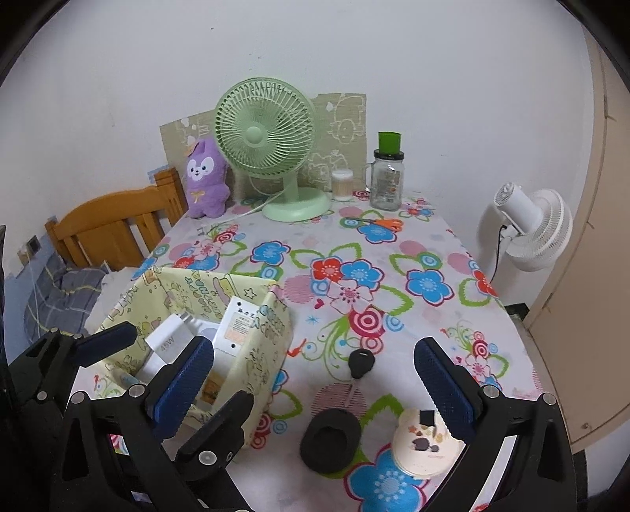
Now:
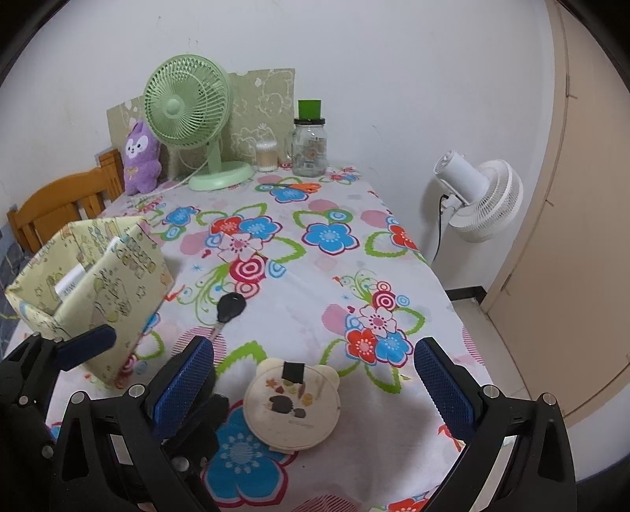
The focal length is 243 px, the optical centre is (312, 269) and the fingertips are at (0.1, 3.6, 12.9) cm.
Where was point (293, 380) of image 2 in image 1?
[427, 424]
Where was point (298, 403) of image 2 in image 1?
[433, 441]
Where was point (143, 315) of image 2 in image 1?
[274, 376]
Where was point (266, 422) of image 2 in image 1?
[411, 459]
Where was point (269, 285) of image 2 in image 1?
[390, 339]
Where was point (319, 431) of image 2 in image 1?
[448, 460]
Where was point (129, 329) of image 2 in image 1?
[265, 393]
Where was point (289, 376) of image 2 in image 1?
[425, 422]
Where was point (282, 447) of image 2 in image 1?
[423, 476]
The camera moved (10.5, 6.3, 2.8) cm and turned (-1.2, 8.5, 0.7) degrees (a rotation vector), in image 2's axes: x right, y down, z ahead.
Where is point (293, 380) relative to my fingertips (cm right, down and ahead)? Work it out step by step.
Same point in image 1: (427, 424)
Lens distortion: too large to triangulate
Depth ~ 17.9 cm
Right of the camera ~ -1.6 cm
Down from the camera ~ 8.8 cm
Offset = (right, down, depth) - fingertips = (-1.6, 8.8, 17.9) - (0.1, 3.6, 12.9) = (-1.7, 5.2, 5.0) cm
Between the fingers? no
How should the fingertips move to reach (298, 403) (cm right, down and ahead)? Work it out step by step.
Same point in image 1: (433, 441)
Lens distortion: too large to triangulate
Depth ~ 16.4 cm
Right of the camera ~ -1.1 cm
Down from the camera ~ 10.1 cm
Offset = (right, down, depth) - fingertips = (-1.1, 10.1, 16.4) - (0.1, 3.6, 12.9) = (-1.2, 6.5, 3.5) cm
Between the fingers? no
